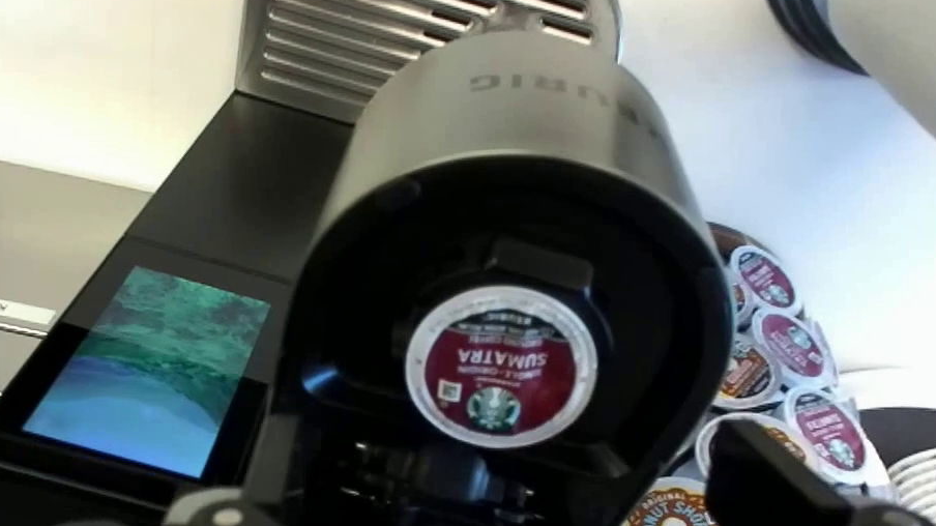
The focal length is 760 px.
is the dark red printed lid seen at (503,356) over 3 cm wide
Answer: Yes
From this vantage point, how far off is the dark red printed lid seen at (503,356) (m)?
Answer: 0.19 m.
